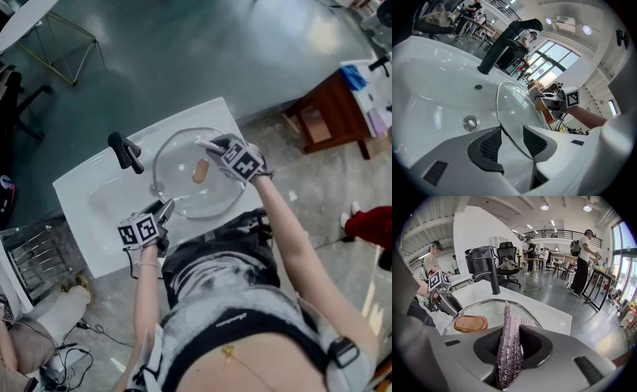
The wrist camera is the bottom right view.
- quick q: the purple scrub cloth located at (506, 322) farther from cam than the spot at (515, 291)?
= no
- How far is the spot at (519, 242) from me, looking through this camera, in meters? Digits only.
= 3.158
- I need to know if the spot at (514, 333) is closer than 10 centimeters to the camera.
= yes
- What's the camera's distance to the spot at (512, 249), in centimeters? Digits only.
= 126.2
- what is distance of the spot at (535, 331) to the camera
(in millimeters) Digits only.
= 66
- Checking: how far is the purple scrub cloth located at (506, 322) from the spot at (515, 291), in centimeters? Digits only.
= 121.9
